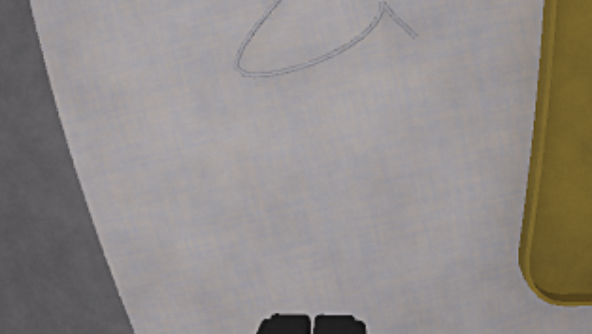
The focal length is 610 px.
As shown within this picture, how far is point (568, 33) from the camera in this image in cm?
39.0

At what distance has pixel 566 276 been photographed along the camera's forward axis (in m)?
0.436

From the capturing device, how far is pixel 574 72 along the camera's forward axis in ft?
1.300

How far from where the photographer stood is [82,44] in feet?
1.389

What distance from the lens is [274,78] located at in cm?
41.9

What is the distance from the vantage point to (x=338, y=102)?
419 millimetres
